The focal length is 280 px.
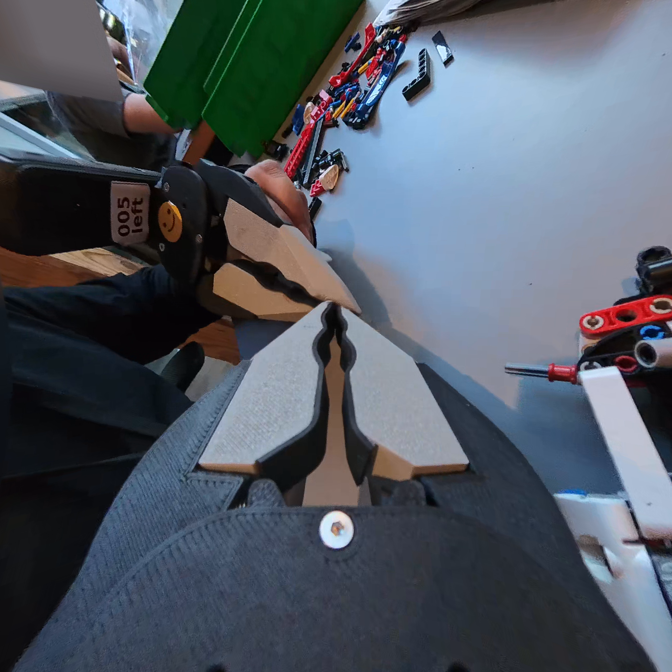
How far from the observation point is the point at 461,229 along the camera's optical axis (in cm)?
17.6

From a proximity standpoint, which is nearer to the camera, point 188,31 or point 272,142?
point 272,142

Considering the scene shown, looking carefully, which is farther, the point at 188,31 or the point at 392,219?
the point at 188,31

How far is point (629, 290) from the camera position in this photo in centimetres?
11.3

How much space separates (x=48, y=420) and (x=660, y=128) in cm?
41.7

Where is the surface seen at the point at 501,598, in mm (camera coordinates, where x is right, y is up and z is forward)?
(25, -39, 42)

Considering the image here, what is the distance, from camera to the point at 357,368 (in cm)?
9.3

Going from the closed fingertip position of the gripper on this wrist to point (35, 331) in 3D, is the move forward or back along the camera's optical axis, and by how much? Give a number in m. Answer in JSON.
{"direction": "forward", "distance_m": 0.124}

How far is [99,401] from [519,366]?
1.093 ft

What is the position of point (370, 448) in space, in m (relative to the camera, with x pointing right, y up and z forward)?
(0.008, -0.027, 0.069)

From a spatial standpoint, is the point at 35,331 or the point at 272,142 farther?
the point at 272,142

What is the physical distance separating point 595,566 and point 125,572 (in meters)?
0.10

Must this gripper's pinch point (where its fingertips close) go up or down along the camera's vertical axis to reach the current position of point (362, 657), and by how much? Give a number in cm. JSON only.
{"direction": "down", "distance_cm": 5.6}

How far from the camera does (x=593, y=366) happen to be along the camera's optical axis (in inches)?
3.63

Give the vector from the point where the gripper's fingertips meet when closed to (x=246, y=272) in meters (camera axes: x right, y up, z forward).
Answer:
(-0.055, 0.025, 0.022)

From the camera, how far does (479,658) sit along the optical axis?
0.04 metres

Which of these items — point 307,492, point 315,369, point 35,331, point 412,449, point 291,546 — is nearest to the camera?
point 291,546

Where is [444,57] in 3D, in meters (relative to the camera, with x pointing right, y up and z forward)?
(0.090, 0.231, 0.234)

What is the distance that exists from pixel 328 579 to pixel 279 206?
0.659 ft

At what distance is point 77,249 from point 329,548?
19.6 cm

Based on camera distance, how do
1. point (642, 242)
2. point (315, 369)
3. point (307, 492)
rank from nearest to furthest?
point (315, 369) < point (642, 242) < point (307, 492)

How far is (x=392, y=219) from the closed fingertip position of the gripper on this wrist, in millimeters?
112

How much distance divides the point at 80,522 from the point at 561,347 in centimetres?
32.0

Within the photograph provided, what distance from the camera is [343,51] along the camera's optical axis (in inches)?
15.39

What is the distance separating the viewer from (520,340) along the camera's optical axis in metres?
0.13

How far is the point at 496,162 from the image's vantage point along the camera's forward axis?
0.566ft

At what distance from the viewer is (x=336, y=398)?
7.98 inches
